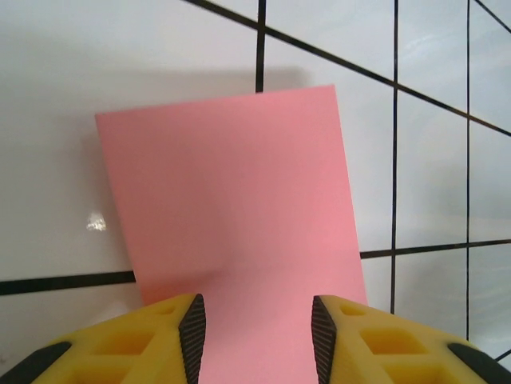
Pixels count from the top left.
In 3D, how far are the fingertips from the pink paper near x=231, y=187, in inches?
=> 1.6
